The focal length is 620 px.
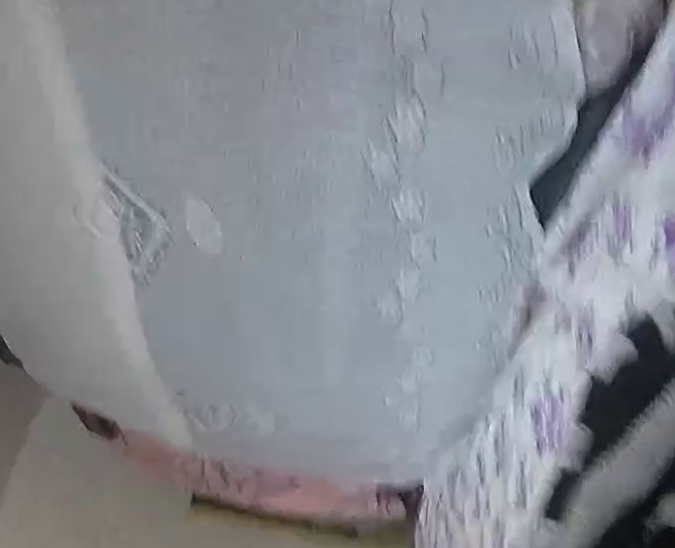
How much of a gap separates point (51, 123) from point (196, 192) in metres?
0.226

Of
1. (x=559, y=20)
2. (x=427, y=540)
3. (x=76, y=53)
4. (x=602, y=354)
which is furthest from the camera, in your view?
(x=427, y=540)

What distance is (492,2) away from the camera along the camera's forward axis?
441mm

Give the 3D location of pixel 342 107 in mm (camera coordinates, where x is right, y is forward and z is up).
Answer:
(-3, 586, 162)

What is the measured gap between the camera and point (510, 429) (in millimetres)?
549

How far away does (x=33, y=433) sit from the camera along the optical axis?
7.231 feet

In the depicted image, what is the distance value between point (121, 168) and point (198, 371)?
432 millimetres

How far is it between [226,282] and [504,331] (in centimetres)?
37.9

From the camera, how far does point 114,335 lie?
105.8 cm

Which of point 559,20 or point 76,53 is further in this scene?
point 76,53

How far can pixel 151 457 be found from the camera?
6.326 feet

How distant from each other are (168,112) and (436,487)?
844mm

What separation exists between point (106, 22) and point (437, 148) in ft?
1.232

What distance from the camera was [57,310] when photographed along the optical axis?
1059mm

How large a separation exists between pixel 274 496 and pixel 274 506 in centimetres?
4.9

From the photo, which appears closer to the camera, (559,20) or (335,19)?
(559,20)

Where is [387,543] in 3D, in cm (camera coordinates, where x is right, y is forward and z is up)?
(13.9, 185.7, -86.5)

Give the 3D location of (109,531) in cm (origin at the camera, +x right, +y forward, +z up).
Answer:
(-86.3, 195.9, -82.6)

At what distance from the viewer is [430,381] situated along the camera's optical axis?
868 millimetres

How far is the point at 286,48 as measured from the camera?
54.8 centimetres

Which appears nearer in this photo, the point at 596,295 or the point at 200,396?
the point at 596,295

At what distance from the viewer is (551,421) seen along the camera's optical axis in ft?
1.439

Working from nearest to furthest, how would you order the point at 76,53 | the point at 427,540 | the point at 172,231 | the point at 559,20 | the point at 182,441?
the point at 559,20 < the point at 76,53 < the point at 172,231 < the point at 427,540 < the point at 182,441
